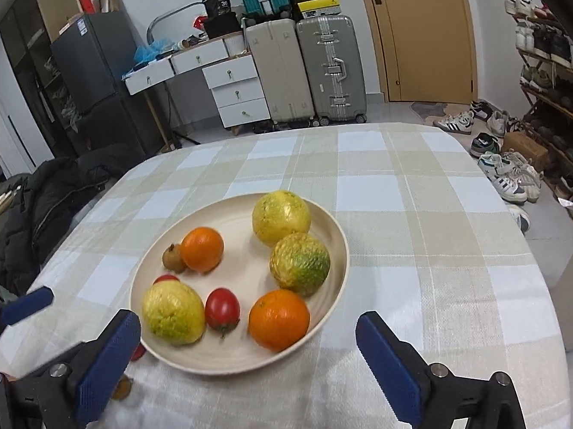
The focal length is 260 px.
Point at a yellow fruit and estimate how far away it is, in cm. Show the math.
Pixel: (280, 214)
Opposite edges: (253, 227), (307, 205)
Span in pixels = √((307 - 253)² + (227 - 205)²) = 58 px
Physical span ≈ 5.2 cm
Depth = focal length × physical span / span in pixels = 260 × 5.2 / 58 = 23.3 cm
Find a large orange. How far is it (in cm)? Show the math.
Pixel: (280, 317)
Opposite edges: (253, 338), (304, 301)
Span in pixels = √((304 - 253)² + (338 - 301)²) = 63 px
Physical span ≈ 4.1 cm
Depth = focal length × physical span / span in pixels = 260 × 4.1 / 63 = 16.9 cm
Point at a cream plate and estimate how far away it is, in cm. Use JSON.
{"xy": [241, 271], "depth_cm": 24.8}
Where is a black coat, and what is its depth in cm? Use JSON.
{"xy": [41, 213], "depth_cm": 60.8}
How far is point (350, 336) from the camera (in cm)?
17.4
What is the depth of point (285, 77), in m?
1.459
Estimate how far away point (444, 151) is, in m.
0.304
